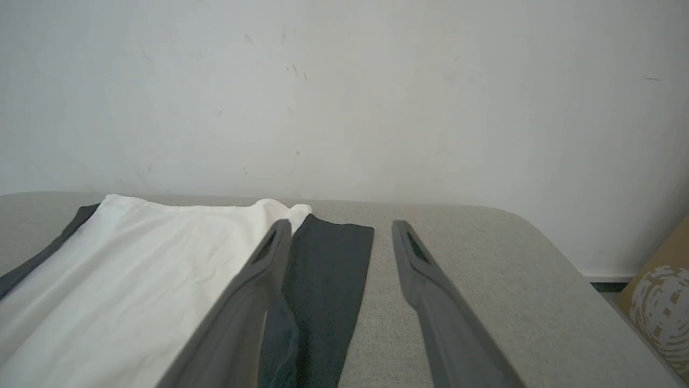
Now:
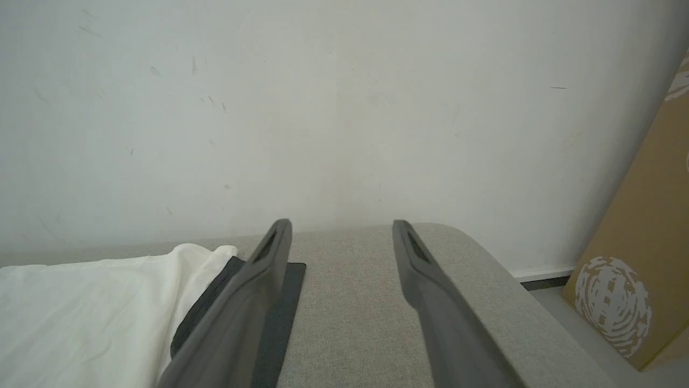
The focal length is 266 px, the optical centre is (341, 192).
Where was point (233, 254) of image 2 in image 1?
[309, 212]
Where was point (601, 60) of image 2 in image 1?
out of view
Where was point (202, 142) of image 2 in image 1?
[281, 109]
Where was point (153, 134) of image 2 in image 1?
[240, 98]
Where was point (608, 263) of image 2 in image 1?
[675, 273]
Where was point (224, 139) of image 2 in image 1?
[301, 107]
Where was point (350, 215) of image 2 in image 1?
[408, 192]
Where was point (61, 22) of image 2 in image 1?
out of view
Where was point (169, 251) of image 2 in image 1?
[251, 204]
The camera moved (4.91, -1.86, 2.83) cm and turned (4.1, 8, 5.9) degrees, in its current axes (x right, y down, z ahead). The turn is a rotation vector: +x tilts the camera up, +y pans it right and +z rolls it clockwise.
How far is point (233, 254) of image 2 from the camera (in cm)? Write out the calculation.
In image 1: (309, 212)
Lens distortion: small
Corrected for the turn = (309, 212) rotated by (-4.1, -8, -5.9) degrees = (273, 237)
Parallax in x = 273 - 233 = 40 px
Pixels from centre = 273 - 341 = -68 px
Depth = (focal length · move right - pixels from centre · move ahead) / parallax = (266 · 4.91 - (-68) · 2.83) / 40 = (1306.06 - (-192.44)) / 40 = 1498.5 / 40 = 37.5 cm
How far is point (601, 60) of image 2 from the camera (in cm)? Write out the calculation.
In image 1: out of view, so can't triangulate
Estimated depth ≈ 48.8 cm
